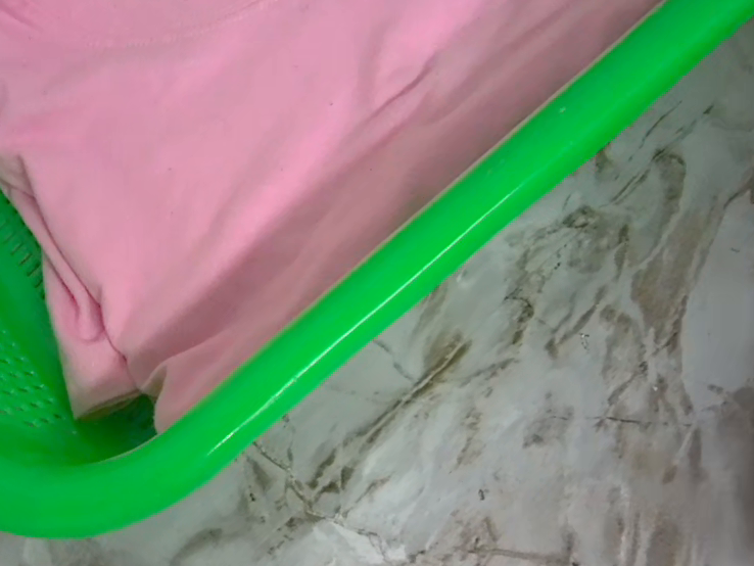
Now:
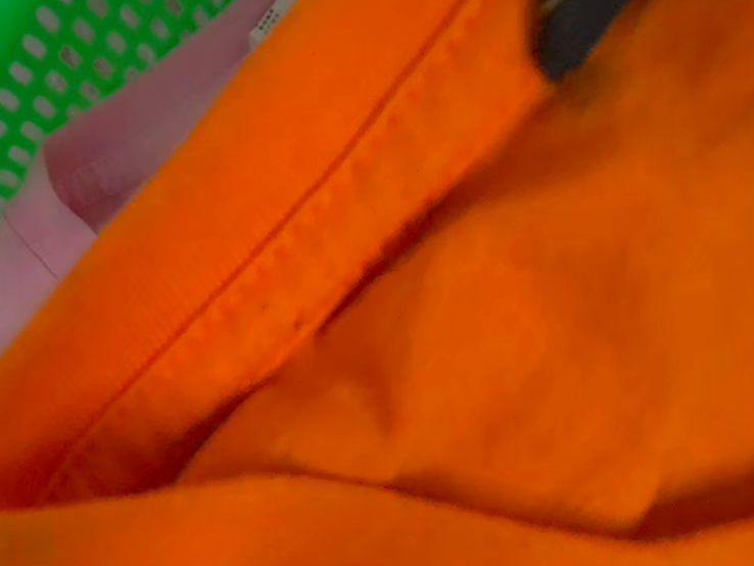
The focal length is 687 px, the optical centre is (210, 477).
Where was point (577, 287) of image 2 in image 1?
out of view
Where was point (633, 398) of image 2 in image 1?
out of view
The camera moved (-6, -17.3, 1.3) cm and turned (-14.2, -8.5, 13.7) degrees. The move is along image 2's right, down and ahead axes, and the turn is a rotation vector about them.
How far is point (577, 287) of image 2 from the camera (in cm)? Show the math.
In image 1: out of view, so can't triangulate
Depth by eye ~ 8.3 cm
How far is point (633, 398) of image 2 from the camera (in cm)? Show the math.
In image 1: out of view, so can't triangulate
Depth by eye ~ 8.6 cm
